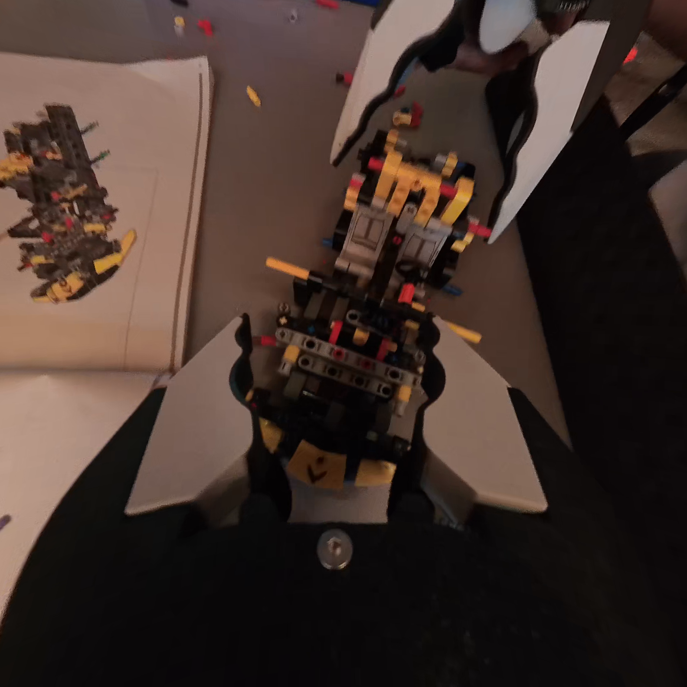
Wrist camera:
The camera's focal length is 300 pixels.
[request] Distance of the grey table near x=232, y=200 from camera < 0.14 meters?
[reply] no
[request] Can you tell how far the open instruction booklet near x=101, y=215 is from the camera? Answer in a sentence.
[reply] The distance from the camera to the open instruction booklet near x=101, y=215 comes out to 0.194 meters.
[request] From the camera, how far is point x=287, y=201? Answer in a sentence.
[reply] From the viewpoint of this photo, point x=287, y=201 is 0.221 meters away.
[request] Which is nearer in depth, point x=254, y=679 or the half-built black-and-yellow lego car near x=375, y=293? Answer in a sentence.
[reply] Between point x=254, y=679 and the half-built black-and-yellow lego car near x=375, y=293, the lens is nearest to point x=254, y=679.
